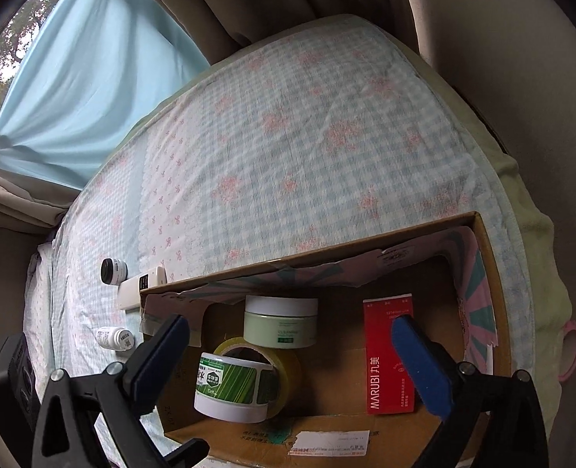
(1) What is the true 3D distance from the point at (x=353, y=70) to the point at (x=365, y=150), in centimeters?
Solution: approximately 16.4 cm
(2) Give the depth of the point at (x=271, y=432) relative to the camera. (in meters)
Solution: approximately 0.171 m
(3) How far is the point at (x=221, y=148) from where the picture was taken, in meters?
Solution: approximately 0.360 m
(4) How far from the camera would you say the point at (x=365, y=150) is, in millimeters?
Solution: approximately 258 mm
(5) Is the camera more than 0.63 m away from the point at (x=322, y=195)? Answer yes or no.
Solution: no
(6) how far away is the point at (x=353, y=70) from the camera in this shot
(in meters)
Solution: approximately 0.298 m
